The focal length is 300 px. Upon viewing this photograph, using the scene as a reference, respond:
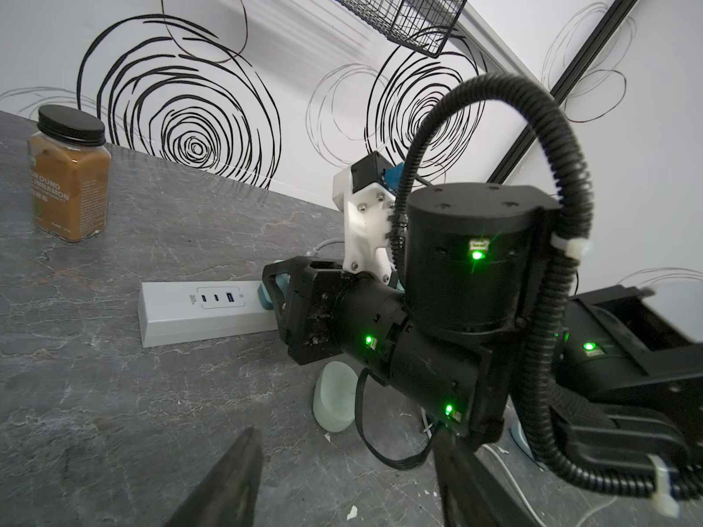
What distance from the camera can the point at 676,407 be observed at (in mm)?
124

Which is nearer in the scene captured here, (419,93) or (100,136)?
(100,136)

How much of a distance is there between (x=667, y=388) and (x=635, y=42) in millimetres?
916

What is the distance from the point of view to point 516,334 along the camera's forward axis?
0.12 metres

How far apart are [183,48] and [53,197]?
12.85 inches

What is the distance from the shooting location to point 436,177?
806 mm

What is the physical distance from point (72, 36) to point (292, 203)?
374 millimetres

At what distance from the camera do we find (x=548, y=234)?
11.3 cm

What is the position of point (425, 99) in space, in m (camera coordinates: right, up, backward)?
(0.164, 0.344, -0.666)

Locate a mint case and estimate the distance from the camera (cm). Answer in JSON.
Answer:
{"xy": [335, 396], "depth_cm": 26.2}

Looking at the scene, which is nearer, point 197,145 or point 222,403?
point 222,403

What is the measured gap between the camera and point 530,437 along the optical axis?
122mm

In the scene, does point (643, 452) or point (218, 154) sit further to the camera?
point (218, 154)

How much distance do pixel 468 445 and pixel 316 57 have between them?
596mm

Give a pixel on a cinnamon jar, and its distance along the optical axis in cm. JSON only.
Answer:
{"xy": [70, 182], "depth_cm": 25.1}

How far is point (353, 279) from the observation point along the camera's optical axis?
20.5 centimetres

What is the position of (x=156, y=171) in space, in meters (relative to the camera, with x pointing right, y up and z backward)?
(-0.298, 0.131, -0.446)

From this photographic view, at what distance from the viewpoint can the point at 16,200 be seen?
28.7cm

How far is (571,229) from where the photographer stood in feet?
0.34
